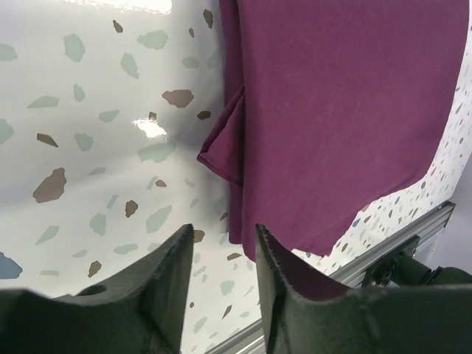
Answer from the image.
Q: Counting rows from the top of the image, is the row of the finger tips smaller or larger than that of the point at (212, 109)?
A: The row number is larger for the finger tips.
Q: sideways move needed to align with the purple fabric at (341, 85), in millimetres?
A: Around 83 mm right.
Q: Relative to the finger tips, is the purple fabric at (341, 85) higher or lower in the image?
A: In the image, the purple fabric at (341, 85) appears higher than the finger tips.
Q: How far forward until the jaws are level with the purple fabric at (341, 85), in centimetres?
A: 10.9 cm.
